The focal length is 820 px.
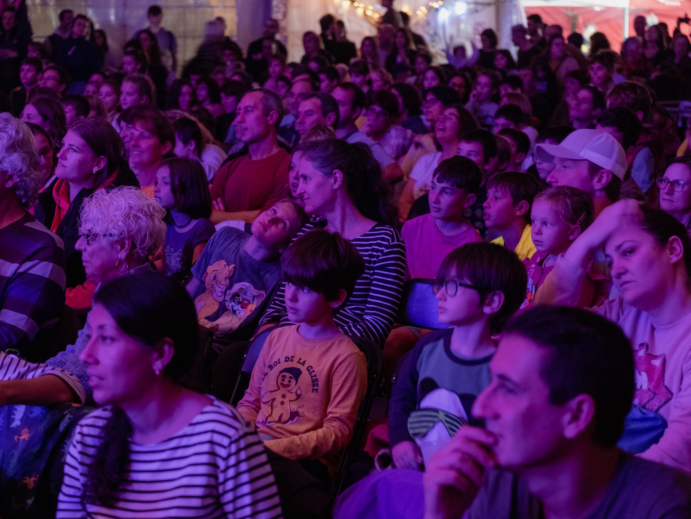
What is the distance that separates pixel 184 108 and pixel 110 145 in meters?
5.29

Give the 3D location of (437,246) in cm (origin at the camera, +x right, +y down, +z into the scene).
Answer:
(43, -6, 384)

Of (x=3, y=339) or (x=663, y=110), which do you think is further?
(x=663, y=110)

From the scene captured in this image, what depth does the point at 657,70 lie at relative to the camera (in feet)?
33.7

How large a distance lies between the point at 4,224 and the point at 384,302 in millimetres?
1368

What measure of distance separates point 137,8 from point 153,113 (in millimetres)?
8239

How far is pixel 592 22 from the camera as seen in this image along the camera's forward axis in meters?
15.1

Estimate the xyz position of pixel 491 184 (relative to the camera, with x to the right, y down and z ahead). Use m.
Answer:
(0.70, -0.36, 3.97)

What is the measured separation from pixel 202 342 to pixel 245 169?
2.39 meters

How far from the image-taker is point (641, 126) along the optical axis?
17.1 feet

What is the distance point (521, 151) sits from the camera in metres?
5.80

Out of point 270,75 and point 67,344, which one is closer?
point 67,344

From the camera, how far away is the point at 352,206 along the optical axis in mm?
3381

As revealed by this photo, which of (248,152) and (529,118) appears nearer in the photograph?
(248,152)

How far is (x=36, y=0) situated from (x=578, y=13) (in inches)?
366

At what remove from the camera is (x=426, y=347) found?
2.31m

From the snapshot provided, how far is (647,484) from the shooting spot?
1.36 metres

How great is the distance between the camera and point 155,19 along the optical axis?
11.9 metres

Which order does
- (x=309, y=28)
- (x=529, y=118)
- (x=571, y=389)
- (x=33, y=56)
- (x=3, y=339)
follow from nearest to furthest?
1. (x=571, y=389)
2. (x=3, y=339)
3. (x=529, y=118)
4. (x=33, y=56)
5. (x=309, y=28)

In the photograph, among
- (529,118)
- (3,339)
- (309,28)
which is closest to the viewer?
(3,339)

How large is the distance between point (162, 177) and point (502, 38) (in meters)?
12.2

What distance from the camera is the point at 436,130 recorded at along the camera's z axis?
228 inches

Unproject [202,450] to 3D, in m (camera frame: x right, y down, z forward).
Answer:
(-0.28, 0.37, 1.61)
